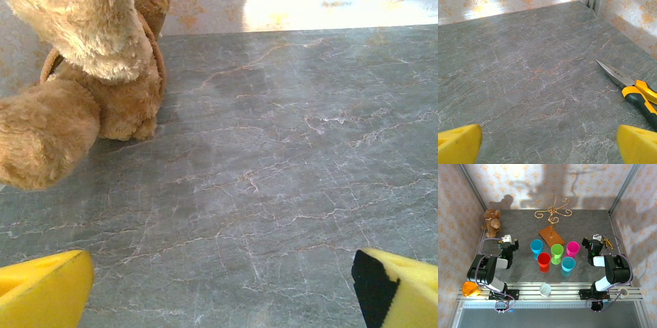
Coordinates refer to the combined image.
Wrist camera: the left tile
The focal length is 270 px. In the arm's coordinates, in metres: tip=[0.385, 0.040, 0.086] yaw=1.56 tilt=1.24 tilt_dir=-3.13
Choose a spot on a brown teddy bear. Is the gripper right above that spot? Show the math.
Brown teddy bear: at (82, 82)
Where the gripper would land: (232, 324)
Gap right in the image ≈ -0.111 m
Gap up in the image ≈ 0.160 m
Image right, in the arm's axes = (cos(yaw), sin(yaw)) = (cos(1.56), sin(1.56)) = (0.011, 1.000)
Image up, in the arm's axes = (-sin(yaw), cos(yaw)) = (-1.000, 0.011)
Move = gap right × image right + gap up × image up = -0.111 × (0.011, 1.000) + 0.160 × (-1.000, 0.011) = (-0.161, -0.109) m
Target = tip + move = (0.385, 0.040) + (-0.161, -0.109) = (0.224, -0.069) m
Length of the move = √((-0.161)² + (-0.109)²) = 0.194 m
Lined up (within 0.02 m)? 0.194 ≥ 0.02, so no
